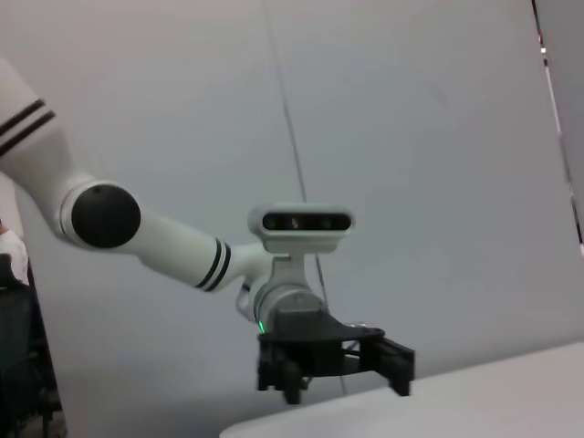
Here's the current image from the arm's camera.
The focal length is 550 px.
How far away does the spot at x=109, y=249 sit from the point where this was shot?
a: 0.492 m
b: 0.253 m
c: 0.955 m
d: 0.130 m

a

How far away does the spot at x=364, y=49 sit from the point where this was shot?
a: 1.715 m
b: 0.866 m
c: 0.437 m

b

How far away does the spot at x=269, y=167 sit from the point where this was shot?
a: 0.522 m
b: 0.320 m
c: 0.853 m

c

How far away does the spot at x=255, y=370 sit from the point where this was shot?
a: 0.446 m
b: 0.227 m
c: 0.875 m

c

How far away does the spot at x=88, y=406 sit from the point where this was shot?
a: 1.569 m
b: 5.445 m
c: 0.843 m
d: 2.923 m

c

